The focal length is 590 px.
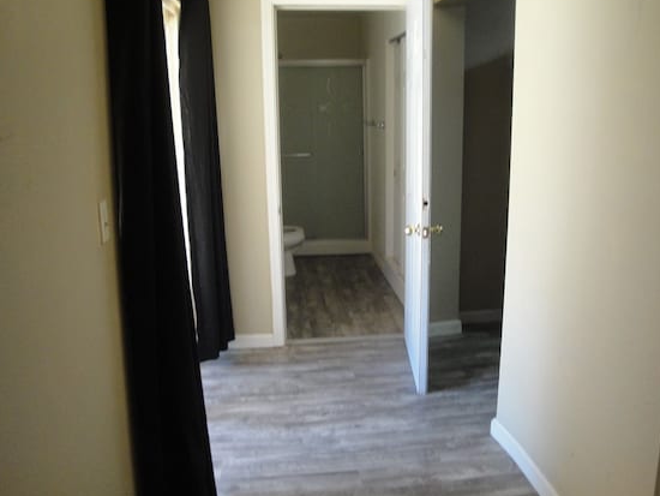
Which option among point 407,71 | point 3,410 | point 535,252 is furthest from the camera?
point 407,71

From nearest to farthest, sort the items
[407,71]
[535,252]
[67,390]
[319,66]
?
[67,390], [535,252], [407,71], [319,66]

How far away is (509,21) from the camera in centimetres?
380

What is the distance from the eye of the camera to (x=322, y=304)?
4.61 m

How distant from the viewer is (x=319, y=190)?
6.13m

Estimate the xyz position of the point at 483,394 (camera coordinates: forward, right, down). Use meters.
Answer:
(3.10, 0.81, 0.77)

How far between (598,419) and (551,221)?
695mm

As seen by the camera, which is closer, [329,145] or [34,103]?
[34,103]

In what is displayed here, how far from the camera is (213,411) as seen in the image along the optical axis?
2.99 meters

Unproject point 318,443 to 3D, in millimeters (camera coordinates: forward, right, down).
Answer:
(2670, -51, 882)

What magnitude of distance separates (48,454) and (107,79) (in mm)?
1006

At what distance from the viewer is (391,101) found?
4912 millimetres

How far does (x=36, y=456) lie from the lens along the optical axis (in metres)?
1.26

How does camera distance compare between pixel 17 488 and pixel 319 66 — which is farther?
pixel 319 66

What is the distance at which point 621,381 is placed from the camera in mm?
1754

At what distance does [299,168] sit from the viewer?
20.0 ft

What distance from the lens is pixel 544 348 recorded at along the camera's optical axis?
2227mm

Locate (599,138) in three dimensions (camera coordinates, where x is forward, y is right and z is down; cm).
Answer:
(181, 83, -34)

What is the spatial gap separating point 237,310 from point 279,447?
1.25 metres

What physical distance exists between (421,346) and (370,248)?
126 inches

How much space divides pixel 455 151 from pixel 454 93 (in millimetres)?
360

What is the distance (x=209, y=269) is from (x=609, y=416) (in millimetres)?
2282

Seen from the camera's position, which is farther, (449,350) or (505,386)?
(449,350)
